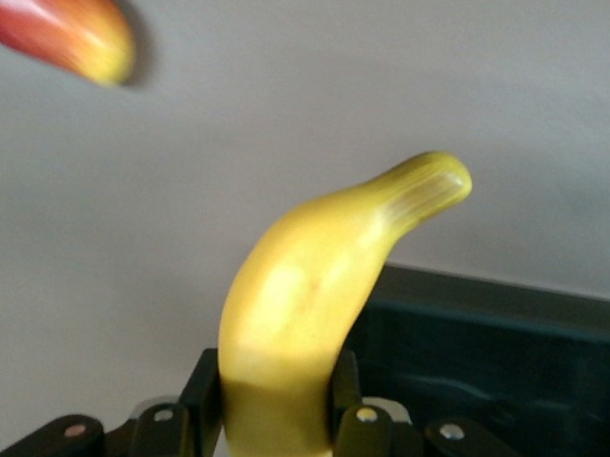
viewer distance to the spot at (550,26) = 0.334 metres
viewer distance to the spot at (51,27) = 0.303 metres
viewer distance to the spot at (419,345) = 0.397 metres
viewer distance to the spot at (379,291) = 0.320 metres
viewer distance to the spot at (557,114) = 0.349 metres
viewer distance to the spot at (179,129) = 0.365 metres
